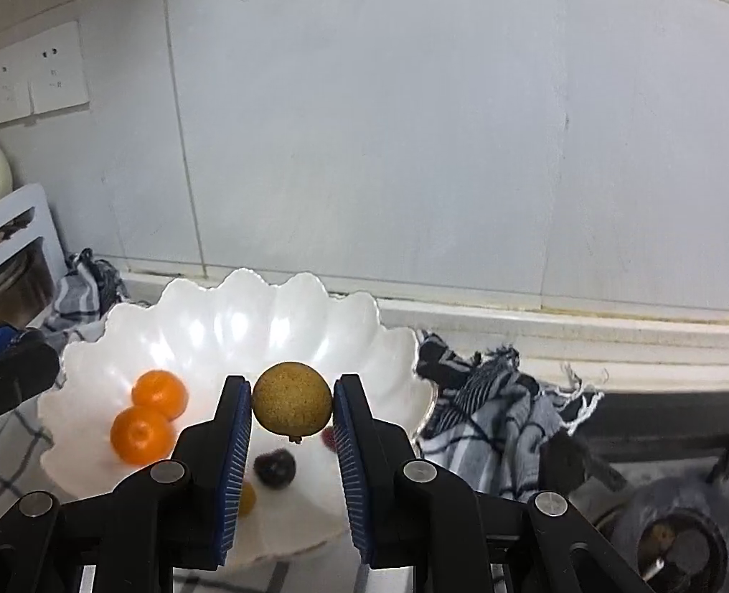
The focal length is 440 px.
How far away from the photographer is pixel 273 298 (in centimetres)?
40.5

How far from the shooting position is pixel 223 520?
0.071 meters

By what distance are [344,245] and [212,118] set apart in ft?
0.545

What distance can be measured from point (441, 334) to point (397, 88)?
0.226m

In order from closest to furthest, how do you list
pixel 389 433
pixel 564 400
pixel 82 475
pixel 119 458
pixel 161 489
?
1. pixel 161 489
2. pixel 389 433
3. pixel 82 475
4. pixel 119 458
5. pixel 564 400

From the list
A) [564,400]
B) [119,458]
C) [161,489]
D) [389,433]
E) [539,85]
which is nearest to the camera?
[161,489]

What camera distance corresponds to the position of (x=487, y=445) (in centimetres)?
31.5

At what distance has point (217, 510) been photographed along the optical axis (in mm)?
71

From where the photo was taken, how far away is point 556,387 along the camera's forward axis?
0.358 m

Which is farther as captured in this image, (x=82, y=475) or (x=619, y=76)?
(x=619, y=76)

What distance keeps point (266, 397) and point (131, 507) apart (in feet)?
0.184

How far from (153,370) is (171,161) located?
7.84 inches

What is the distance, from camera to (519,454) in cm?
26.8

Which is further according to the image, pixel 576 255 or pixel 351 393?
pixel 576 255

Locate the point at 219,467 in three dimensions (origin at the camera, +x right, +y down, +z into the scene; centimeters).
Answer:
(-2.8, 3.4, 8.0)

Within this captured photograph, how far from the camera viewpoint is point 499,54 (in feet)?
0.953

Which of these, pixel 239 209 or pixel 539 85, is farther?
pixel 239 209

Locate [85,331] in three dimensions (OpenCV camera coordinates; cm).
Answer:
(-29.6, 4.2, 40.4)

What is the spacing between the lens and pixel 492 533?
0.230 ft

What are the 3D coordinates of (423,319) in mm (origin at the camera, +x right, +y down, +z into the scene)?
(56, 21, 415)

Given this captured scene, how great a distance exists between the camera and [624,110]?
0.962 ft

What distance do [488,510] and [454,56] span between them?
316 millimetres

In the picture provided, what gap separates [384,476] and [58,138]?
0.492 metres
